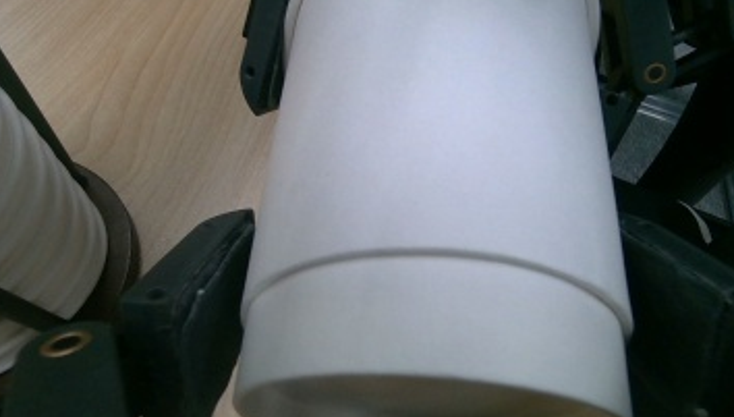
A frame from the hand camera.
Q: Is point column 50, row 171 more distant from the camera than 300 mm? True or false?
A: false
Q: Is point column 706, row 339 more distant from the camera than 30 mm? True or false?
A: true
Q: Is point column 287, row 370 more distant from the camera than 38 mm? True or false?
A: true
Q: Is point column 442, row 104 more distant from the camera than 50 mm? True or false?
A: true
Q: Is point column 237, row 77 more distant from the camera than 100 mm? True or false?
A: true
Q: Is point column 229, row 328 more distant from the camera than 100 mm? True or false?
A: false
